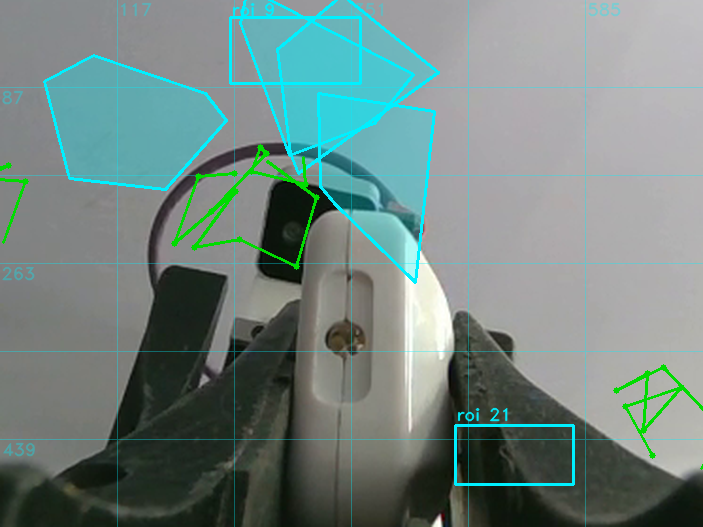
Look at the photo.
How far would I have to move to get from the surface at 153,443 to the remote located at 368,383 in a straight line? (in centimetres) 2.7
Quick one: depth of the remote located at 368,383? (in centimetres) 10.1
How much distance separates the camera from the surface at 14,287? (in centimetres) 76.5
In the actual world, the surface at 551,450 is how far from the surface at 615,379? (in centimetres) 86.4
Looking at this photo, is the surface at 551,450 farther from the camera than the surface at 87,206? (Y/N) N
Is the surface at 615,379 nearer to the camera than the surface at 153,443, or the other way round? surface at 153,443
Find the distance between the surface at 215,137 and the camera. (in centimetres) 73.5
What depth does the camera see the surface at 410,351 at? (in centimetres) 10.3
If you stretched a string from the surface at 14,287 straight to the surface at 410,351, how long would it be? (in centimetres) 73.3
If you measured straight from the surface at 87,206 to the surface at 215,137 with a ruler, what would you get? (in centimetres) 13.1
